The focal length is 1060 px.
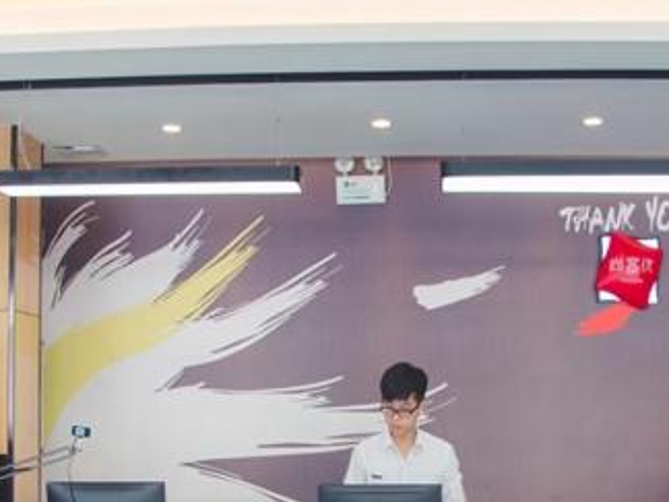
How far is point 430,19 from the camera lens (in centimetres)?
433

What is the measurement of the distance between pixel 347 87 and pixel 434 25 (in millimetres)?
675

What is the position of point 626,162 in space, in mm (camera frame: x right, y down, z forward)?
(1213, -363, 4364)

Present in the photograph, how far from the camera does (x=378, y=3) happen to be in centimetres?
431

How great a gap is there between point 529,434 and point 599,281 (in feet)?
3.09

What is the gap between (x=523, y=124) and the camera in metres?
5.17

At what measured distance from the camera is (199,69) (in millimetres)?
4363

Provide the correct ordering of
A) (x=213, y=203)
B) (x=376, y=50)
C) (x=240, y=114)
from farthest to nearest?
(x=213, y=203) → (x=240, y=114) → (x=376, y=50)

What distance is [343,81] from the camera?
453 cm

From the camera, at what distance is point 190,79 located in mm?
4522

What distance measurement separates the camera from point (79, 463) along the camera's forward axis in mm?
5911

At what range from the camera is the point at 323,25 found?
4267mm

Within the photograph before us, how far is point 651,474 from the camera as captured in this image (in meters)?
5.72

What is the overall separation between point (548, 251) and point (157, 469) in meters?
2.52

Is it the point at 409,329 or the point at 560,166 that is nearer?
the point at 560,166

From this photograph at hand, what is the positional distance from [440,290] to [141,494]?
246cm

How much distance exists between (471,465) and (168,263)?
2.05 metres

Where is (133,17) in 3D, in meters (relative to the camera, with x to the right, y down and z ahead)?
(-0.81, -0.93, 4.45)

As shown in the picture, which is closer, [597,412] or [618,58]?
[618,58]

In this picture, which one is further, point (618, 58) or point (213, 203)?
point (213, 203)

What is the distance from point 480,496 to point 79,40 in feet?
10.5

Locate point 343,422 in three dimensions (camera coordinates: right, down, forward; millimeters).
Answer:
(55, 963, 5849)

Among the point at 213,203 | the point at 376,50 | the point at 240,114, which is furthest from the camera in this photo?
the point at 213,203
